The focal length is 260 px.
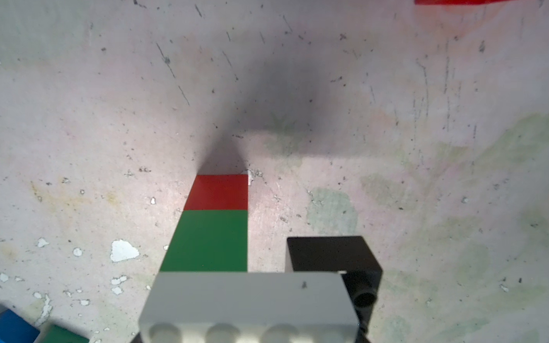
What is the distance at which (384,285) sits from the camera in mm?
215

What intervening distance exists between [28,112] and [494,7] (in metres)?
0.247

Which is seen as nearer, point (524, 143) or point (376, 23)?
point (376, 23)

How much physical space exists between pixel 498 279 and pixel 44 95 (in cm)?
33.7

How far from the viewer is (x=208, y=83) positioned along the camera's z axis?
139 mm

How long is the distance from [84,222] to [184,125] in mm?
96

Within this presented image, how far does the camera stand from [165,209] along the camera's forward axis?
16.3 centimetres

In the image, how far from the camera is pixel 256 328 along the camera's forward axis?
0.066 meters

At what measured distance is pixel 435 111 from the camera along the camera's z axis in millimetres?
163

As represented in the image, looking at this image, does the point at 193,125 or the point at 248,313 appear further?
the point at 193,125

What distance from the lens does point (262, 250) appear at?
187 millimetres

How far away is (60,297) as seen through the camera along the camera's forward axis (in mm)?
181

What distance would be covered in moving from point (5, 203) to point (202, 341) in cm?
17.5

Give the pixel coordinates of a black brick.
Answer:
(333,260)

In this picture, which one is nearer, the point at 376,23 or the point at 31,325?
the point at 376,23

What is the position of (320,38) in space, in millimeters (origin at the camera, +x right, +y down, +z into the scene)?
(22, -62, 138)

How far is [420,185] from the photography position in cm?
18.2

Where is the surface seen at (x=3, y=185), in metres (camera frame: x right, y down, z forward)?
(-0.169, 0.008, 0.142)
